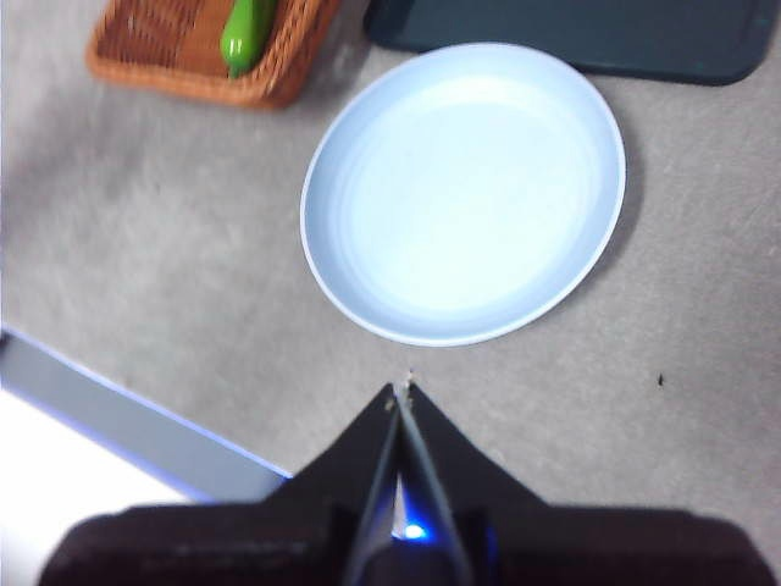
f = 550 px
### Determine the lateral and vertical displacement of the end effector required to align it with the plate @ (461, 195) in the tool frame. A rough figure will do. Don't use digits.
Right thirty-nine millimetres and up one millimetre.

### The plate @ (461, 195) — how far ahead of the fingertips along the approach axis? A rough figure will do. Don't use digits.
Two hundred forty-eight millimetres.

